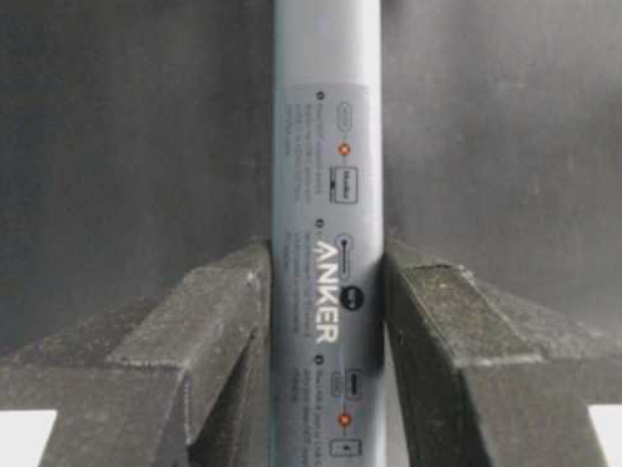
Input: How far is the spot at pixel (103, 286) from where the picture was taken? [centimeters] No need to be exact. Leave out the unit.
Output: 21
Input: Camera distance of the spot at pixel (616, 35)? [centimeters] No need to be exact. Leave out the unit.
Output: 22
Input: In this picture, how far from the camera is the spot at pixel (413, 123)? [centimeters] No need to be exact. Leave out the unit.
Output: 22
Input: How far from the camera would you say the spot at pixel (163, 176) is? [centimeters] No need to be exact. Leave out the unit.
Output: 22
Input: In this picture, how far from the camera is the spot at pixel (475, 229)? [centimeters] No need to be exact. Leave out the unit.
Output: 22
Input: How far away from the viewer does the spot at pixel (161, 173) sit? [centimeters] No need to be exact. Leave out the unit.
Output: 22
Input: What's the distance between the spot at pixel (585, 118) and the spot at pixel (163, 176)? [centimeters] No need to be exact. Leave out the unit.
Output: 12
